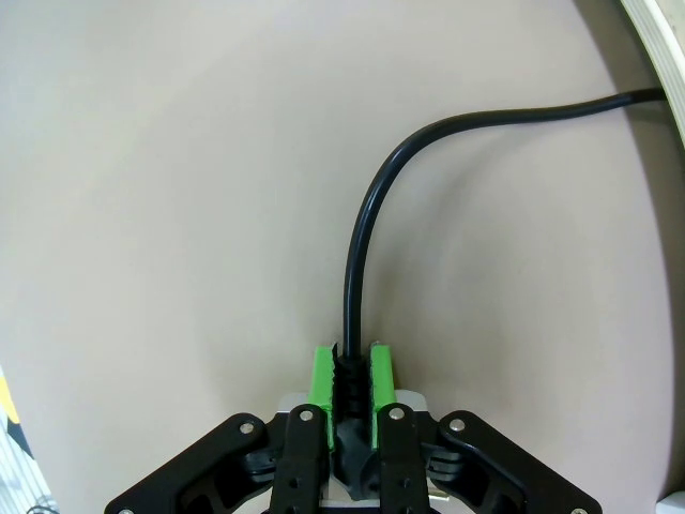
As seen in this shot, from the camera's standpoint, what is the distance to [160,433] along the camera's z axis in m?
0.171

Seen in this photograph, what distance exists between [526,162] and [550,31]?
7.5 centimetres

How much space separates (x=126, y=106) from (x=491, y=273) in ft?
0.642

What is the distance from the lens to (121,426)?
0.174 m

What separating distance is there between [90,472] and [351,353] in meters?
0.189

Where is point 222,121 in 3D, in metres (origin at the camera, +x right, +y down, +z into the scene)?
(-0.056, -0.066, 0.163)

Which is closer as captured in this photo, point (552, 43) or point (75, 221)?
point (552, 43)

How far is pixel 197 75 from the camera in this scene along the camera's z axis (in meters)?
0.164

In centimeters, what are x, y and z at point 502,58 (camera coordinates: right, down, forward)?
(7.3, -9.5, 15.1)

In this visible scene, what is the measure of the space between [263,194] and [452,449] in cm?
12.3

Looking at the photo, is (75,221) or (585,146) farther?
(75,221)

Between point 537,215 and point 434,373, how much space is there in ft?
0.267

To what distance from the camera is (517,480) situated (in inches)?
3.10

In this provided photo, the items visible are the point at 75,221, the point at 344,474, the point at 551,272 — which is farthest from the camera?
the point at 75,221

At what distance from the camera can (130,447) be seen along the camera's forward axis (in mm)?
174

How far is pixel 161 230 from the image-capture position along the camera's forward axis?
16.7cm

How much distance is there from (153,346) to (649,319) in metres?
0.244

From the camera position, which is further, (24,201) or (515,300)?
(24,201)

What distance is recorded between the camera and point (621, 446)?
0.150 metres

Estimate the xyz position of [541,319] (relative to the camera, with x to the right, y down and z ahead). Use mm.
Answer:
(86, 24, 153)

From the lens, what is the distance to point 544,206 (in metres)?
0.151

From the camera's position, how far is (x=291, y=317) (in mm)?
163

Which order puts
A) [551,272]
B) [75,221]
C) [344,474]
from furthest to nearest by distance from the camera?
[75,221] → [551,272] → [344,474]
